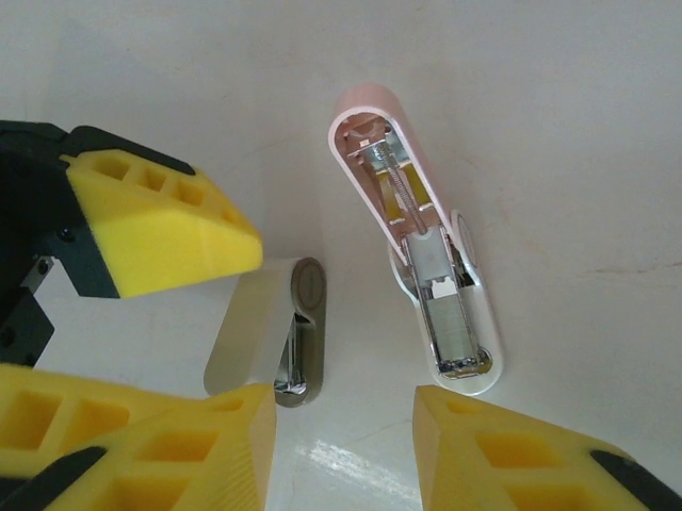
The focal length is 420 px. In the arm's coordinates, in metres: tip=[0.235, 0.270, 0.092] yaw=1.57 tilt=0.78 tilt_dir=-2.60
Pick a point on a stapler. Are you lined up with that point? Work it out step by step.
Stapler: pixel (433, 266)
Where the gripper would land if lowered straight down: (432, 376)
Gap right in the image ~ 0.005 m
Gap up in the image ~ 0.040 m
Image right, in the arm's axes = (cos(yaw), sin(yaw)) = (cos(1.57), sin(1.57)) = (0.001, 1.000)
Image up, in the arm's axes = (-sin(yaw), cos(yaw)) = (-1.000, 0.001)
Move = gap right * image right + gap up * image up = 0.005 * (0.001, 1.000) + 0.040 * (-1.000, 0.001) = (-0.040, 0.005) m
Target = tip + move = (0.235, 0.270) + (-0.040, 0.005) = (0.195, 0.275) m
Distance to move = sqrt((-0.040)**2 + 0.005**2) = 0.040 m
Lined up (within 0.02 m)? 0.040 >= 0.02, so no
